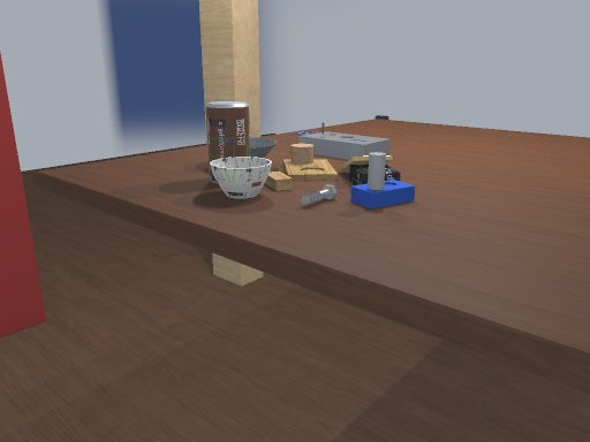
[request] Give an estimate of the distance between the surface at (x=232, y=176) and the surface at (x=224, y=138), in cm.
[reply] 10.3 cm
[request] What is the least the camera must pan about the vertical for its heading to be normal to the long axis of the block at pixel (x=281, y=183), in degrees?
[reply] 67 degrees
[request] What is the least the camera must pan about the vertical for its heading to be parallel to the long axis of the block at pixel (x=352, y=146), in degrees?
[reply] 48 degrees
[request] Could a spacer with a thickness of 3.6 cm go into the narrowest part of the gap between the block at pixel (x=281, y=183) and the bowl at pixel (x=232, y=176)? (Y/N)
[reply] N
